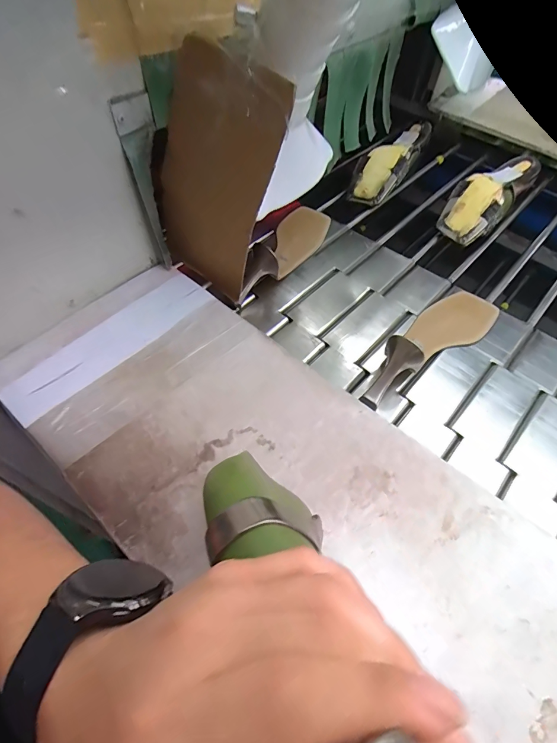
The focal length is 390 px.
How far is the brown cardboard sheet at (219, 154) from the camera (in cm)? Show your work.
Edge pixels: (242, 59), (183, 263)
True size ≈ 24.5 cm
Apparent size = sqrt((242 - 183)^2 + (263 - 59)^2) = 212 px
Distance = focal length * true size / apparent size = 390 * 24.5 / 212 = 45.1 cm
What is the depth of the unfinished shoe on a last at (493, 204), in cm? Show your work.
Edge pixels: (525, 154), (450, 240)
True size ≈ 19.4 cm
Apparent size = sqrt((525 - 450)^2 + (240 - 154)^2) = 114 px
Distance = focal length * true size / apparent size = 390 * 19.4 / 114 = 66.4 cm
